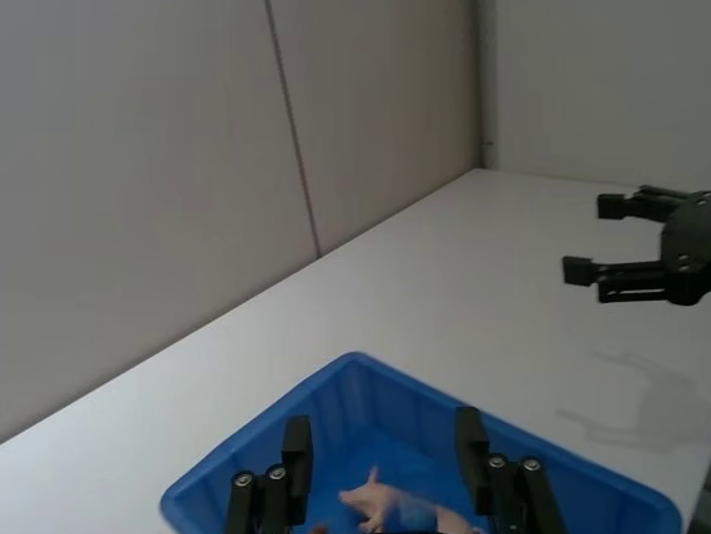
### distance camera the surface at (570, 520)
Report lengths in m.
Maybe 0.293 metres.

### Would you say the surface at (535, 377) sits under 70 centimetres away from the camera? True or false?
True

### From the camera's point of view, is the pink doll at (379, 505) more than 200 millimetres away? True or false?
True

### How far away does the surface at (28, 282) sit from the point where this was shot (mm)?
453 millimetres, roughly.

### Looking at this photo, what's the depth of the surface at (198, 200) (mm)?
I'd say 561 millimetres.

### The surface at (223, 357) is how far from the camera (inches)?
The depth is 20.8 inches.

